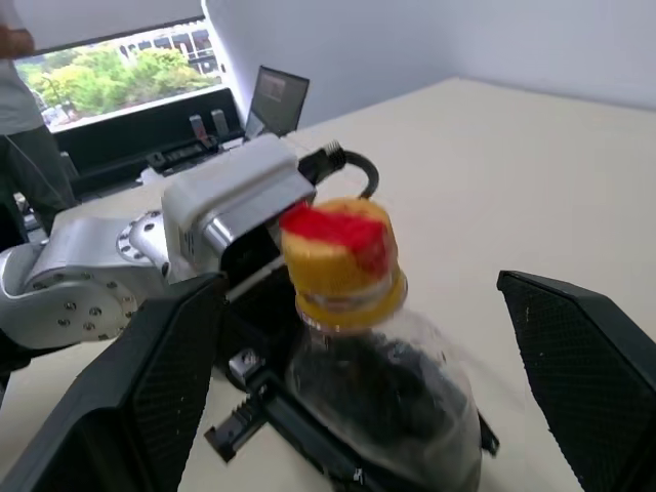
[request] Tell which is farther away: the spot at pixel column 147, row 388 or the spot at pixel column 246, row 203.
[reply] The spot at pixel column 246, row 203, it's more distant.
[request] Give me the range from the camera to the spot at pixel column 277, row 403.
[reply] 5.5 inches from the camera.
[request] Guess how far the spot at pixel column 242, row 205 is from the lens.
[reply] Roughly 5.1 inches from the viewpoint.
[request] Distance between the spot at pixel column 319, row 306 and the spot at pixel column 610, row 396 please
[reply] They're about 2.5 inches apart.
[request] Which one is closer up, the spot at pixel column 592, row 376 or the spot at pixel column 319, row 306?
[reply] Pretty sure it's the spot at pixel column 592, row 376.
